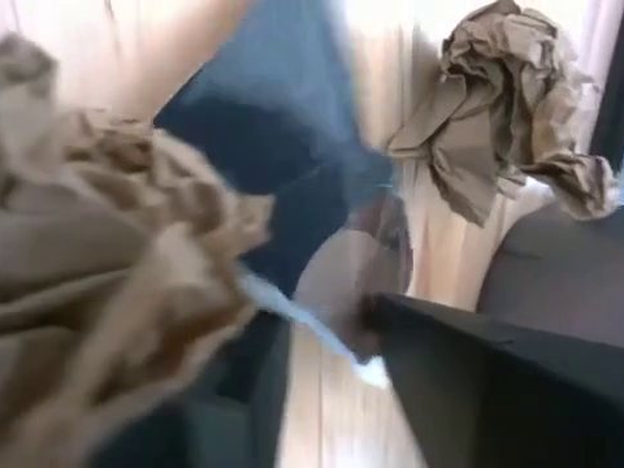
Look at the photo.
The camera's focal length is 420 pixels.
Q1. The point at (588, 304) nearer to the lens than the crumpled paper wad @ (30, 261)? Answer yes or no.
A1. No.

